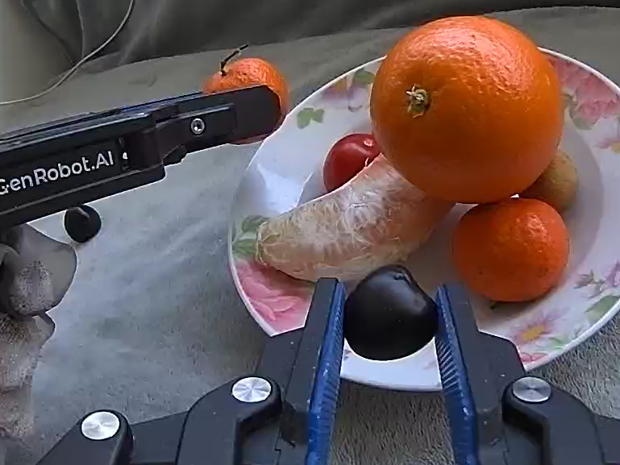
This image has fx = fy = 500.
If the picture were rotated 90 degrees to the right, would the smaller orange mandarin near (510, 247) sit below or above the red cherry tomato near (349, 157)? Answer: below
Between the smaller orange mandarin near (510, 247) and the image centre, which has the larger pixel x-coordinate, the centre or the object? Answer: the object
Which side of centre would the large round orange near (468, 109) appear on in a copy of this photo wrongly mirrored left-to-right once, left or right? Answer: left
To move the view from the red cherry tomato near (349, 157) over to the large round orange near (468, 109), should the camera pan left or right? Answer: right
If a tape measure were stretched from the small brownish-yellow round fruit near (556, 183) to the peeled pale citrus segment, which way would it unroll in the image, right or left? Answer: left
If this photo were mirrored left to right, would the small brownish-yellow round fruit near (556, 183) end up on the right half? Answer: no
